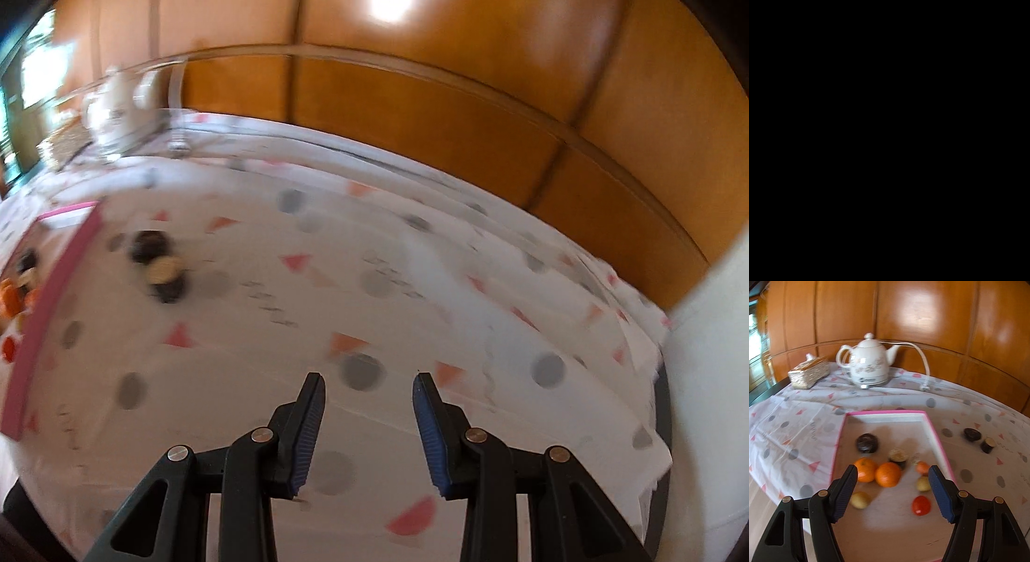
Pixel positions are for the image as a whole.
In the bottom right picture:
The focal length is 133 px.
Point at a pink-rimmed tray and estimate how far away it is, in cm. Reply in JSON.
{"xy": [934, 434], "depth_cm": 25.8}
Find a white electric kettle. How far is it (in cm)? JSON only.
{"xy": [870, 366], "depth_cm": 40.1}
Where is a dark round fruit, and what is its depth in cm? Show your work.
Position in the image: (867, 442)
Endpoints: (855, 443), (878, 443)
Size in the image = 878 - 855 = 23 px
Physical size ≈ 4.3 cm
Depth = focal length · physical size / size in the image = 133 · 4.3 / 23 = 24.9 cm
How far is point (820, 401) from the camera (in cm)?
38.7
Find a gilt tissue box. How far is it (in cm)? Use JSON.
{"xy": [809, 375], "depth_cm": 44.1}
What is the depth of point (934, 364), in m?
0.475
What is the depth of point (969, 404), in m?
0.389
